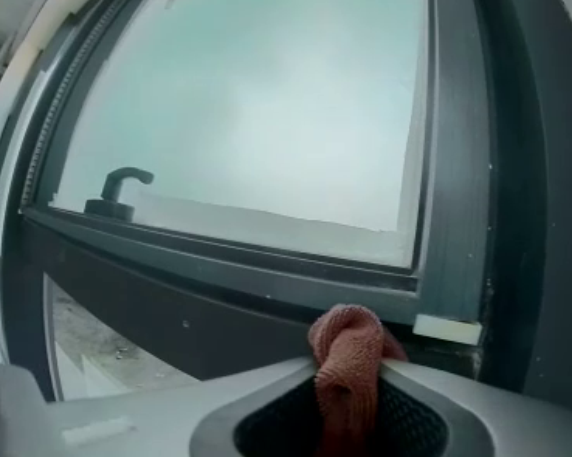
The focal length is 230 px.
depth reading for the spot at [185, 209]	28.1 centimeters
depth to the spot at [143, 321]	19.3 centimeters
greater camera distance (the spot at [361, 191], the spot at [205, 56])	the spot at [205, 56]
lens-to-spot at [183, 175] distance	29.2 centimeters
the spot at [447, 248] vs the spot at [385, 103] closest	the spot at [447, 248]
